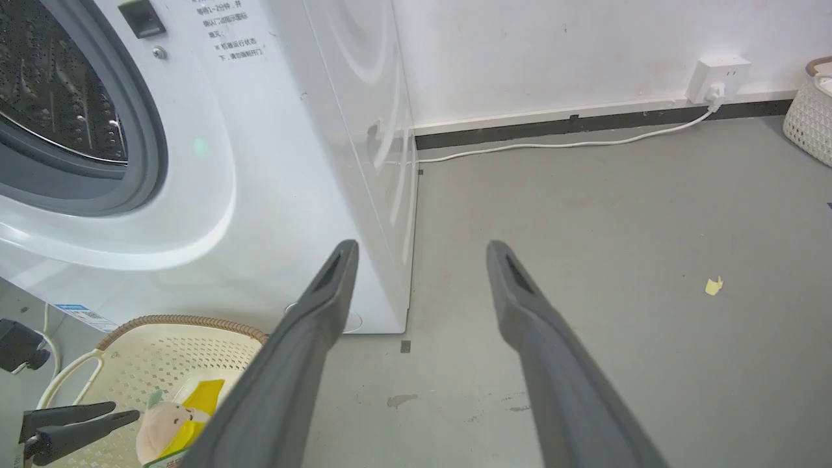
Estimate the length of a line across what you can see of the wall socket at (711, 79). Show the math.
Physical size ≈ 11.3 cm
Edge pixels: (690, 81), (746, 77)
Size in pixels = √((746 − 690)² + (81 − 77)²) = 56 px
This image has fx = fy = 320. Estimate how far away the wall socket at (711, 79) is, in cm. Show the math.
Distance from the camera = focal length × physical size ÷ size in pixels = 320 × 11.3 ÷ 56 = 64.6 cm
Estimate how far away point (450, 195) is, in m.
0.737
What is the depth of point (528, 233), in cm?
63.1
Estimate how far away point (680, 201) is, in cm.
61.3
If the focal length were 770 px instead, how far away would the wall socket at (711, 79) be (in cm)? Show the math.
Distance from the camera = focal length × physical size ÷ size in pixels = 770 × 11.3 ÷ 56 = 155.4 cm
